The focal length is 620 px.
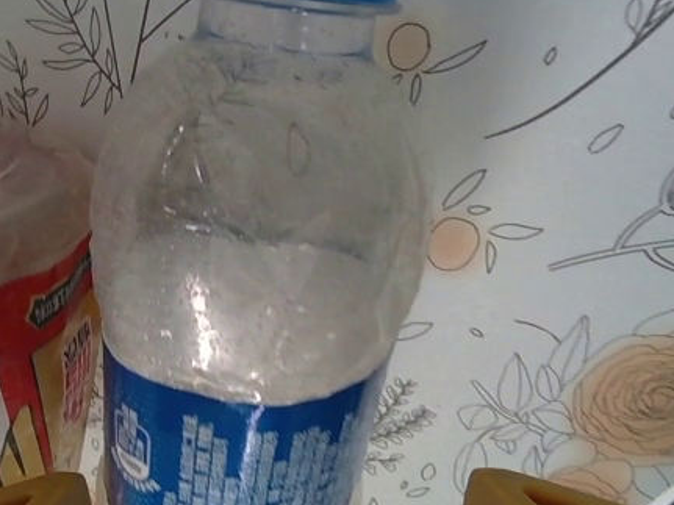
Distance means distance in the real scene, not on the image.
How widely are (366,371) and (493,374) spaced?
0.064 metres

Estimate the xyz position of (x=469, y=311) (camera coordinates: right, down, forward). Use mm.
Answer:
(30, 14, 145)

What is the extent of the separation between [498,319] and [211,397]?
79 mm

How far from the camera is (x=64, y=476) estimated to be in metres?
0.083

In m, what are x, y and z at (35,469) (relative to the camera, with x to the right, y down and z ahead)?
(-0.061, 0.044, 0.118)

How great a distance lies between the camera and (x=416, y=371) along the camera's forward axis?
6.08 inches

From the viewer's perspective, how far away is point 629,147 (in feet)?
0.411

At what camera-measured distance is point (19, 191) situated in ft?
0.338

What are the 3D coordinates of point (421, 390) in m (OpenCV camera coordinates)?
(0.021, 0.035, 0.157)

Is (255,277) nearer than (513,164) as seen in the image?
Yes

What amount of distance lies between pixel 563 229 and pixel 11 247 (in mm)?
107

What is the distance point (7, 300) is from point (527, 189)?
100 millimetres

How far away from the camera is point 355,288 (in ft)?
0.305

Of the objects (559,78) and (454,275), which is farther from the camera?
(454,275)

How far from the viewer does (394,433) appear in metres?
0.165

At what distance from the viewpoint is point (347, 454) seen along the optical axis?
11.0 cm

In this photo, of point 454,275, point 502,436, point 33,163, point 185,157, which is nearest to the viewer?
point 185,157

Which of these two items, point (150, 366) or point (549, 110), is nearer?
point (150, 366)

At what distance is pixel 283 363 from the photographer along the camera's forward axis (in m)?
0.090

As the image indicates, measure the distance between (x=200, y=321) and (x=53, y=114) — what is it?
0.070 meters

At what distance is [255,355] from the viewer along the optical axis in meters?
0.089

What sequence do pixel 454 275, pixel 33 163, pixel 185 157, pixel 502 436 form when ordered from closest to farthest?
1. pixel 185 157
2. pixel 33 163
3. pixel 454 275
4. pixel 502 436
